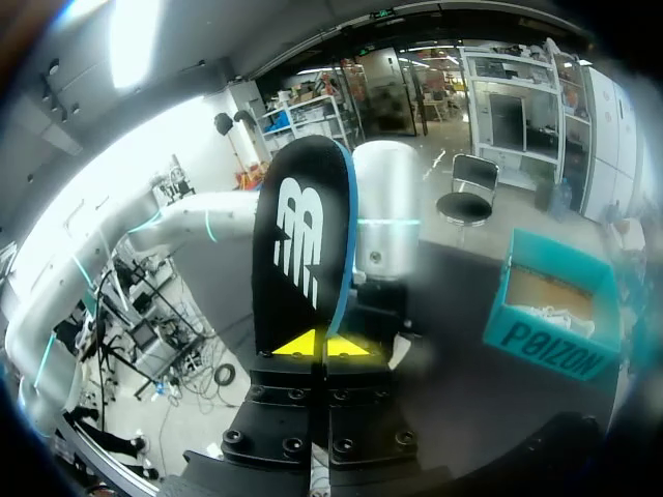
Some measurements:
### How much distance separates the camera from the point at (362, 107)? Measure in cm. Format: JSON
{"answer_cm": 302.9}

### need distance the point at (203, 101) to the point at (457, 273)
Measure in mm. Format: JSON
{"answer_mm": 5213}

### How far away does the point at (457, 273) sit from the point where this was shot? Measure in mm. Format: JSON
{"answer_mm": 578}

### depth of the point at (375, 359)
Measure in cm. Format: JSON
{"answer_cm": 8.4}

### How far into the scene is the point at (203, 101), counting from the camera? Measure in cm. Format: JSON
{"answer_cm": 333.7}

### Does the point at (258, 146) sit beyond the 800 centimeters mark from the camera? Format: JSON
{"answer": false}

